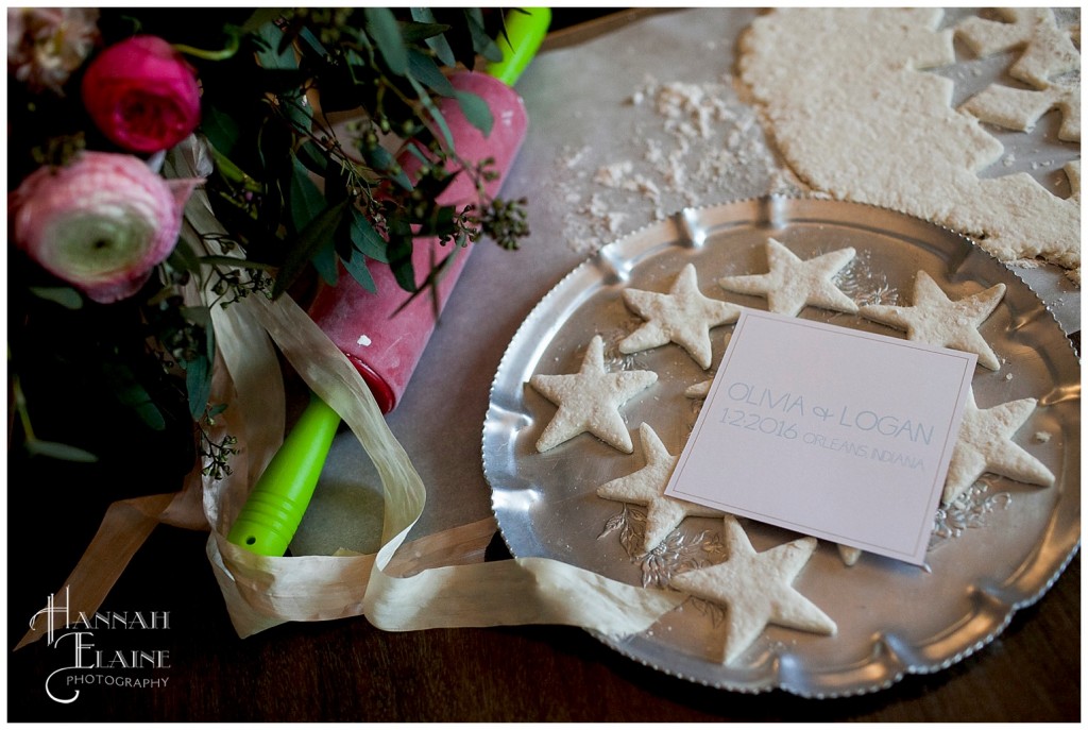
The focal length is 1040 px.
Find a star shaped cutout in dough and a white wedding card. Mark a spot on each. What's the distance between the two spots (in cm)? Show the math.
Star shaped cutout in dough: pixel (757, 589), depth ≈ 45.9 cm
White wedding card: pixel (828, 431), depth ≈ 50.1 cm
Difference in the image plane ≈ 7.9 cm
Depth difference = 50.1 - 45.9 = 4.2 cm
Distance = √(difference in the image plane² + depth difference²) = √(7.9² + 4.2²) = 8.9 cm
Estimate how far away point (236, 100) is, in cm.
45.3
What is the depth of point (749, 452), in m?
0.502
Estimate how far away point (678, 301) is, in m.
0.566
